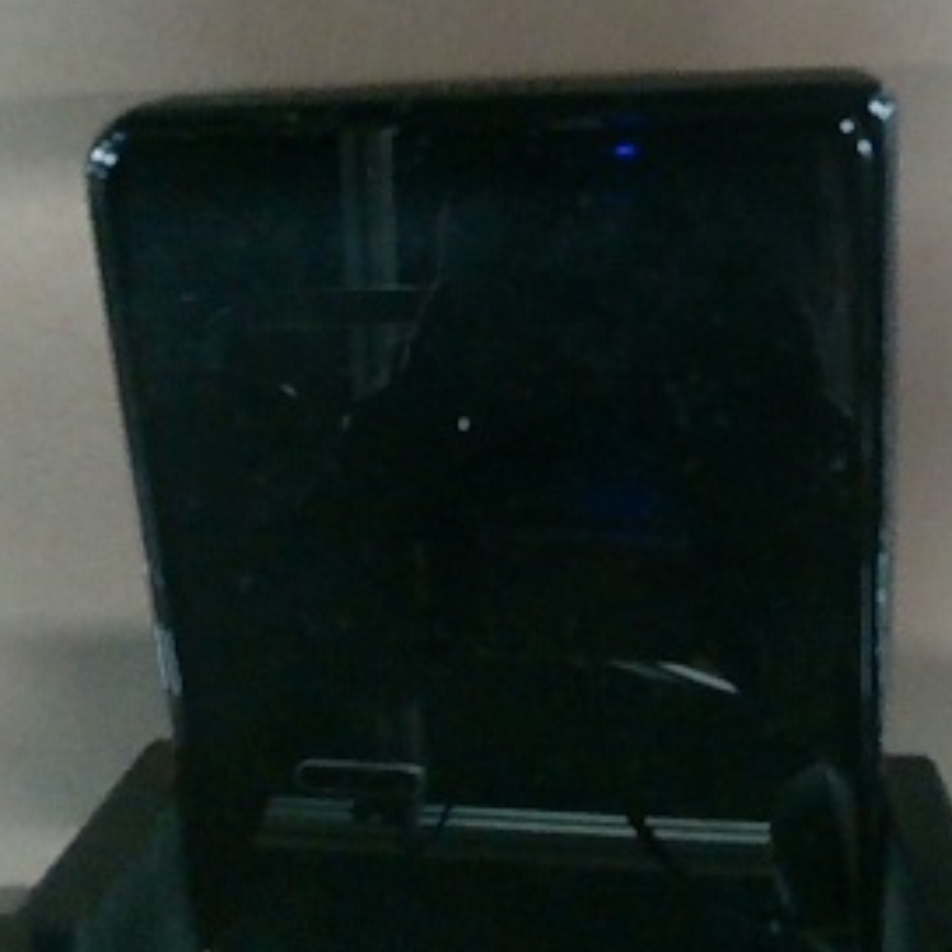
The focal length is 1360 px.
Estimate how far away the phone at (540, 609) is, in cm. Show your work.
True size: about 6.9 cm
Edges: (155, 609), (883, 609)
Size in the image = 883 - 155 = 728 px
Depth = focal length * true size / size in the image = 1360 * 6.9 / 728 = 12.9 cm
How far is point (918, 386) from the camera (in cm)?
14.6
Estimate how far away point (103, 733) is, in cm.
16.2
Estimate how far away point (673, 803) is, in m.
0.131
